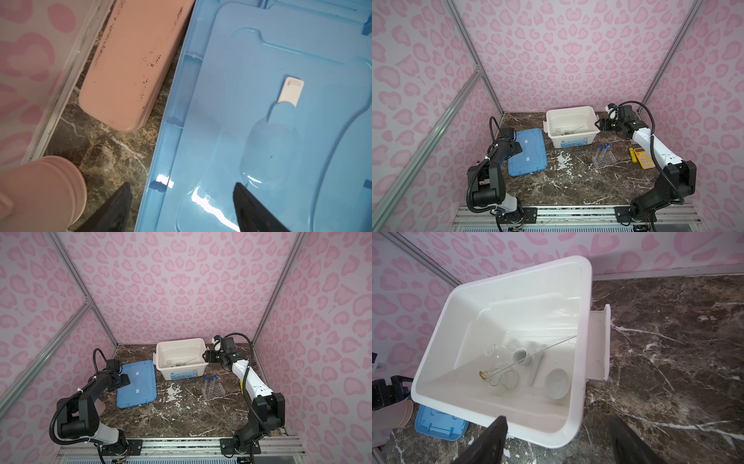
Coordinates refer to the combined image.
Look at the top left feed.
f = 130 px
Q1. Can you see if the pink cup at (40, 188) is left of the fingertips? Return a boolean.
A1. true

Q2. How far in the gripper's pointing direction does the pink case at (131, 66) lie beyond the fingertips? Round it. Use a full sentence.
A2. For the fingertips to be even with the pink case at (131, 66), the arm must advance 7cm.

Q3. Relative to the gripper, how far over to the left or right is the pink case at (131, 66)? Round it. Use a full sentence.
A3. The lateral shift required before the jaws line up with the pink case at (131, 66) is 5cm left.

